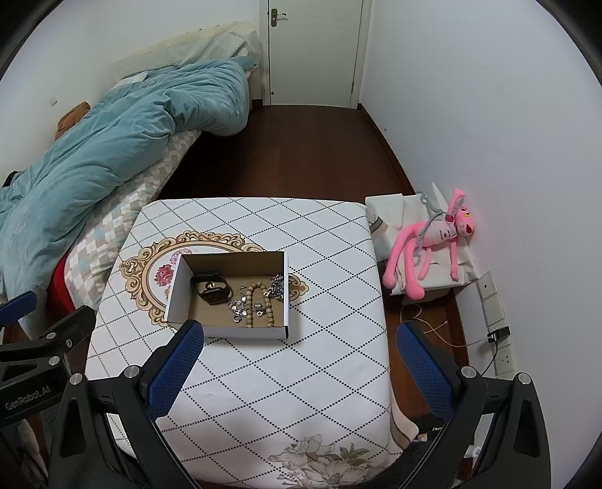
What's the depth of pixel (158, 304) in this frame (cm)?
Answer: 36.7 centimeters
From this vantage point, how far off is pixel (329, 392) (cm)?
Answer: 30.1 centimeters
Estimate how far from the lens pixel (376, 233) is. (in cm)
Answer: 58.3 centimeters
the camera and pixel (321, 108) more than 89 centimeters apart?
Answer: yes
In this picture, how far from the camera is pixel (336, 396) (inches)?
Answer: 11.7 inches
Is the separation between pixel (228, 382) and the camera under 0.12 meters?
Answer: no
